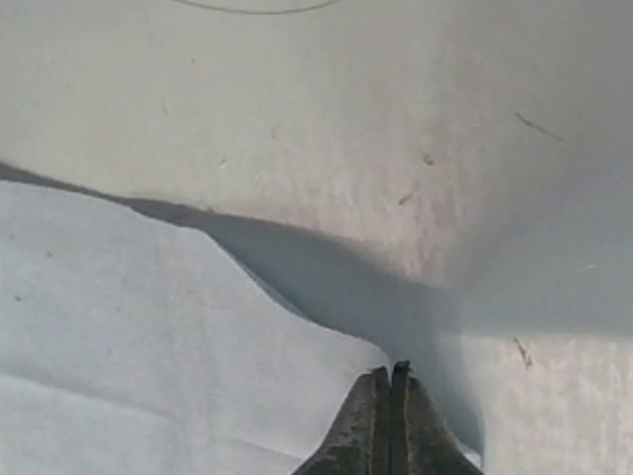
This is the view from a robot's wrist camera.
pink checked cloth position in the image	not in view
point (x=234, y=366) to the cloth at (x=137, y=374) straight line	2.9 centimetres
